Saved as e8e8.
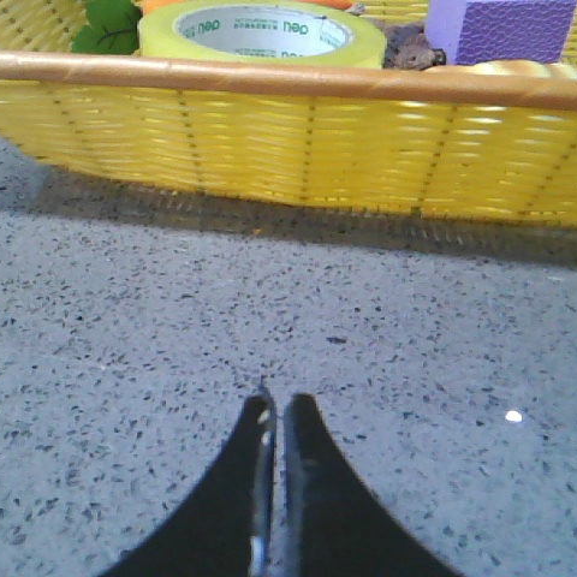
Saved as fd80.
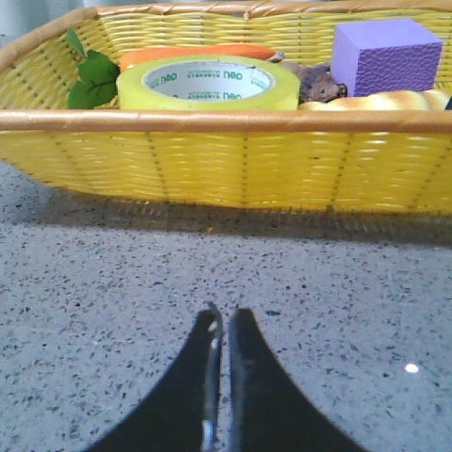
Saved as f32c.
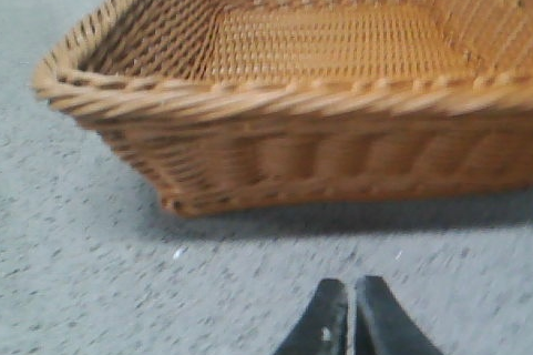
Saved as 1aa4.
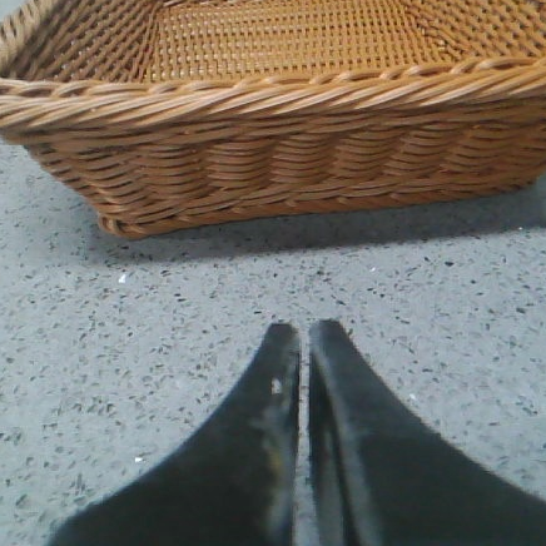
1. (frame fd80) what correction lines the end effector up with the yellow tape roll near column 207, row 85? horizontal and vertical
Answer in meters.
0.009m to the left / 0.044m up
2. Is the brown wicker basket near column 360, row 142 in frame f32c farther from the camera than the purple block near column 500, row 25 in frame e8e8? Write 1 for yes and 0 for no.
0
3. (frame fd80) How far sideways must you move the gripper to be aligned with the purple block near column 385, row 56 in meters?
0.115m to the right
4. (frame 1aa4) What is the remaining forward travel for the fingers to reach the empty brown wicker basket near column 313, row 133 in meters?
0.093m
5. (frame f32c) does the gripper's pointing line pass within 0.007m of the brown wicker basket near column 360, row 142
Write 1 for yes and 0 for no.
0
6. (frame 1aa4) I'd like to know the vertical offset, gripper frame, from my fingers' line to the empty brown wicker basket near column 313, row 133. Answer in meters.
0.030m up
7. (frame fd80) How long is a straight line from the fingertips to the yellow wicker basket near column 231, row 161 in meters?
0.118m
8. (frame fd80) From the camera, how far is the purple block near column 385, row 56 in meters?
0.322m
